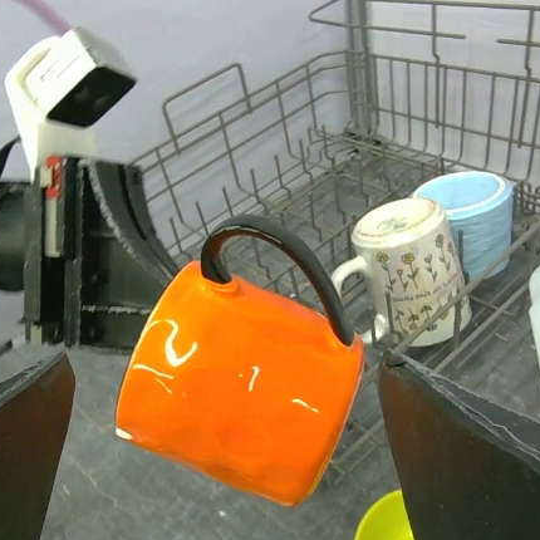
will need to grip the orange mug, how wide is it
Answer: 0.084 meters.
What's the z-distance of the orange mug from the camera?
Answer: 0.206 meters.
